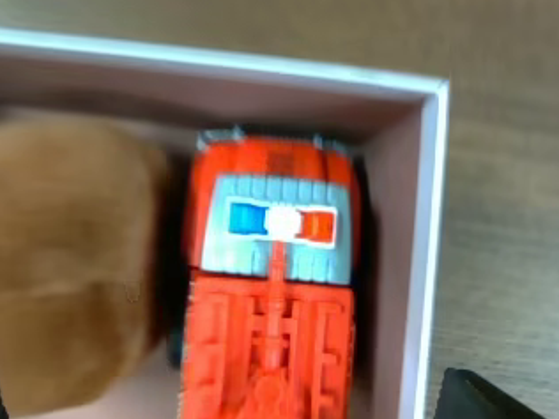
**Order pixel column 245, row 218 and pixel column 515, row 388 by distance to the camera: which is closest?**
Out of pixel column 245, row 218 and pixel column 515, row 388, closest to the camera is pixel column 245, row 218.

**Give the depth of pixel column 200, row 243 relative to the camera.**
Seen from the camera, pixel column 200, row 243 lies at a depth of 0.163 m.

**I'd like to know the distance between pixel column 313, row 184 and pixel column 241, row 204.**
Pixel column 313, row 184 and pixel column 241, row 204 sit about 0.022 m from each other.

**Is the distance from the camera to pixel column 241, row 204 greater than the distance to pixel column 110, row 121? Reply YES or NO.**
NO

